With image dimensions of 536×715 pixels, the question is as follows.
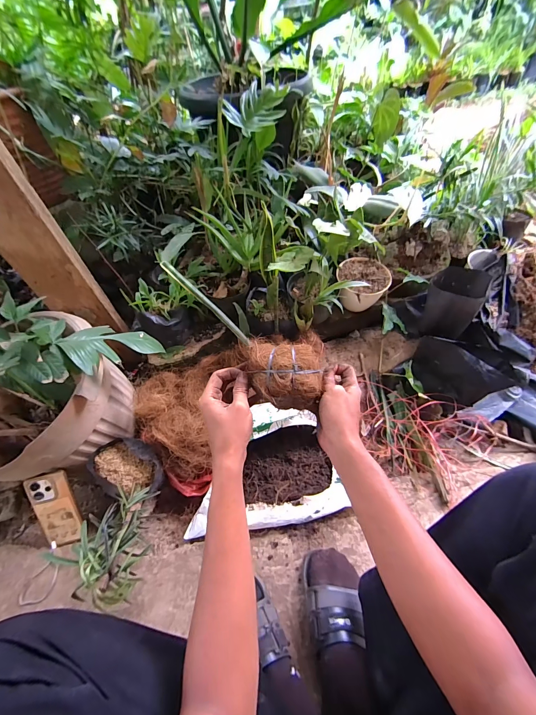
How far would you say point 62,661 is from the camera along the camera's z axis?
293 millimetres

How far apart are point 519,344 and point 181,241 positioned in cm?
96.0

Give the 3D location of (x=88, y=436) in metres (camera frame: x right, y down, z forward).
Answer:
(-0.370, 0.162, 0.617)

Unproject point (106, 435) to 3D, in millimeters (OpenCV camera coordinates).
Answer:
(-351, 169, 653)

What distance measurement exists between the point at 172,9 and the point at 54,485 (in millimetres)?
1825

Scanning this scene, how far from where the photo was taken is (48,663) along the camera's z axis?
0.935ft

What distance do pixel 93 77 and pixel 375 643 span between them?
162.2cm

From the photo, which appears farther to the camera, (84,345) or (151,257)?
(151,257)

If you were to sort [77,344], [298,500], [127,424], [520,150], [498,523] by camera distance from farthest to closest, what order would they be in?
[520,150] → [127,424] → [298,500] → [77,344] → [498,523]

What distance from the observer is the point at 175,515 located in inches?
27.47

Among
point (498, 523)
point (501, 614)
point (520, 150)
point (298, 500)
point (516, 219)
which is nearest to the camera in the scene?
point (501, 614)

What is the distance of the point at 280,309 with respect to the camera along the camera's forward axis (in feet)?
2.748

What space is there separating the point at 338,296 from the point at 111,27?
164.3 cm

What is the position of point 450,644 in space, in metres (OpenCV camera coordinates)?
(0.171, 0.271, 0.296)

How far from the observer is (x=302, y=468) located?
72.9 cm

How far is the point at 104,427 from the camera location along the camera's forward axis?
25.56 inches

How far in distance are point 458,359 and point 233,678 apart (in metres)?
0.734

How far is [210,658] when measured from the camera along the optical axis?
1.032ft

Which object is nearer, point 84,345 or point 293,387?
point 293,387

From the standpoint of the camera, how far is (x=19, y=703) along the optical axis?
252mm

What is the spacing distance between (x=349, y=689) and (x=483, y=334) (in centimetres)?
78.9

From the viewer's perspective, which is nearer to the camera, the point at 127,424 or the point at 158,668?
the point at 158,668

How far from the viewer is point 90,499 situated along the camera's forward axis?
72.5cm
